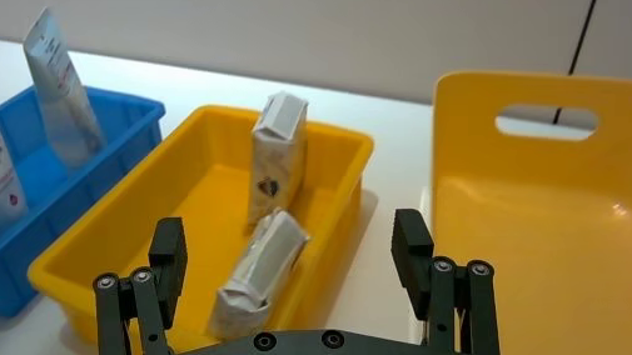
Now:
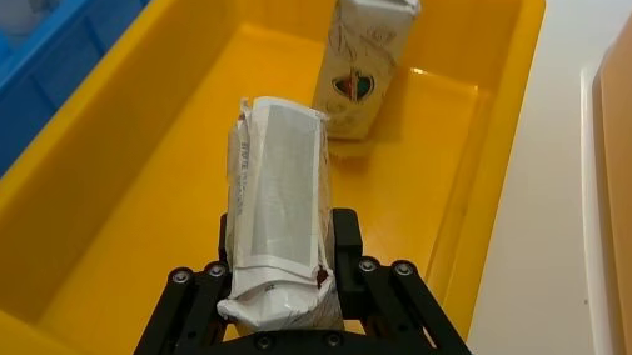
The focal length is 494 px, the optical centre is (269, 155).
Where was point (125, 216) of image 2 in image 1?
[132, 270]
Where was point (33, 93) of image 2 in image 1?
[85, 194]
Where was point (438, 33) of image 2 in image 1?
[326, 164]
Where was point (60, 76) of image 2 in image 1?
[101, 187]
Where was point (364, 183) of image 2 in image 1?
hidden
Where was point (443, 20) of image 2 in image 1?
[327, 156]
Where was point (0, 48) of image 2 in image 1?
[60, 178]
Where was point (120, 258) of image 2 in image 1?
hidden
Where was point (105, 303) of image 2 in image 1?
hidden
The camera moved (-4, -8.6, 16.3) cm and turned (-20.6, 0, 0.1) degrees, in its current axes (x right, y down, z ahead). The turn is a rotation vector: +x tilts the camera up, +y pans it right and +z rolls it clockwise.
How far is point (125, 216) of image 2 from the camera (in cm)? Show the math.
In image 1: (132, 270)
Lens distortion: small
With the camera's turn undone = (132, 270) rotated by (20.6, 0, -0.1) degrees = (134, 90)
Disparity in y = 90 − 216 = -126 px
Pixels from centre = 90 − 155 = -65 px
Depth = (focal length × move down − pixels from centre × move ahead) ÷ disparity = (494 × (-8.6) − (-65) × 16.3) ÷ (-126) = (-4248.4 − (-1059.5)) ÷ (-126) = -3188.9 ÷ (-126) = 25.3 cm
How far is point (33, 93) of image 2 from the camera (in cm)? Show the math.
In image 1: (85, 194)
Lens distortion: small
With the camera's turn undone = (85, 194) rotated by (20.6, 0, -0.1) degrees = (78, 13)
Disparity in y = 13 − 93 = -80 px
Pixels from centre = 13 − 155 = -142 px
Depth = (focal length × move down − pixels from centre × move ahead) ÷ disparity = (494 × (-8.6) − (-142) × 16.3) ÷ (-80) = (-4248.4 − (-2314.6)) ÷ (-80) = -1933.8 ÷ (-80) = 24.2 cm
